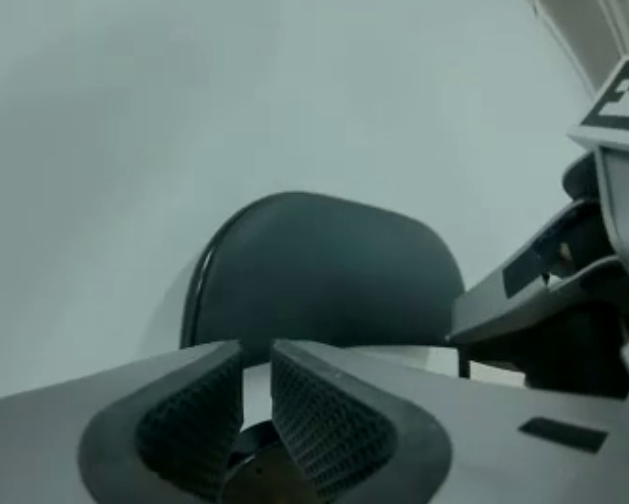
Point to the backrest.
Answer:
(322, 274)

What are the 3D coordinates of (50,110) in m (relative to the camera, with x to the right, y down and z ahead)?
(-0.258, -0.135, 0.184)

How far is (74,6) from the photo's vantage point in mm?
173

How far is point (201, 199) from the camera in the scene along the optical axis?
27.4 centimetres

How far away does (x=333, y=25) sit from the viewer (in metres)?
0.344

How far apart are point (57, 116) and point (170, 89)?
0.124 metres

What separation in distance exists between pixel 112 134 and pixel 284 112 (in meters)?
0.198

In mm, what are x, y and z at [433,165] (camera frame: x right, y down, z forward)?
(199, -137, 451)

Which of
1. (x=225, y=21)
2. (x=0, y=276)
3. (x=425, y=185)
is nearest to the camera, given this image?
(x=0, y=276)

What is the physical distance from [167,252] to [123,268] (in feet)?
0.155

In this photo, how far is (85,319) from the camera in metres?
0.228

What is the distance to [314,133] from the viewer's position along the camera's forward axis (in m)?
0.337

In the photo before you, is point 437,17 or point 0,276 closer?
point 0,276

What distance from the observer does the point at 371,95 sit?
38.1 cm

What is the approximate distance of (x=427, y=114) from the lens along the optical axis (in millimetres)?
444

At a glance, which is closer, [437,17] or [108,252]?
[108,252]

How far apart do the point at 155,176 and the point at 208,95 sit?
0.110m

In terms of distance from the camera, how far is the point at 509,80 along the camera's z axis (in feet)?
2.023
